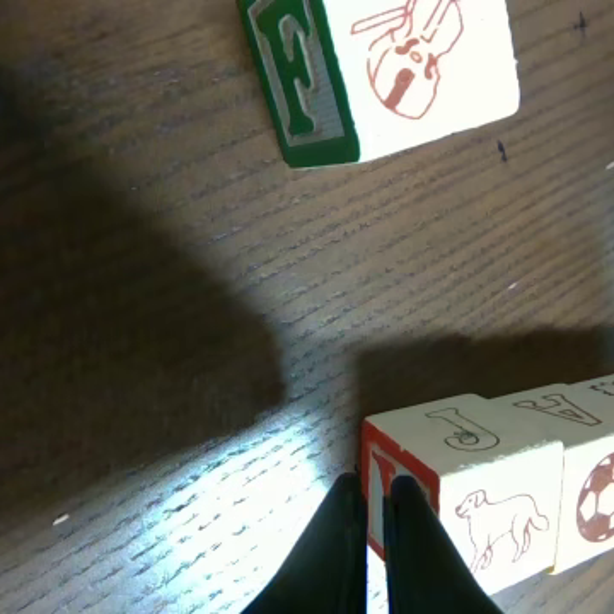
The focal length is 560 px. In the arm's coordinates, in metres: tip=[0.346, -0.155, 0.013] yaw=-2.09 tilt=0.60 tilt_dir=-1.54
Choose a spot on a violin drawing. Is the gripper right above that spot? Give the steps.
Violin drawing: pixel (403, 69)
Going straight down, the gripper lands at: (314, 453)
Gap right in the image ≈ 0.000 m
Gap up in the image ≈ 0.069 m
Image right, in the arm's axes = (cos(yaw), sin(yaw)) = (cos(-2.09), sin(-2.09)) = (-0.496, -0.868)
Image up, in the arm's axes = (-sin(yaw), cos(yaw)) = (0.868, -0.496)
Move = gap right · image right + gap up · image up = 0.000 · (-0.496, -0.868) + 0.069 · (0.868, -0.496) = (0.060, -0.034) m
Target = tip + move = (0.346, -0.155) + (0.060, -0.034) = (0.406, -0.189) m
Length of the move = √(0.060² + (-0.034)²) = 0.069 m
Lined up (within 0.02 m)? 0.069 ≥ 0.02, so no
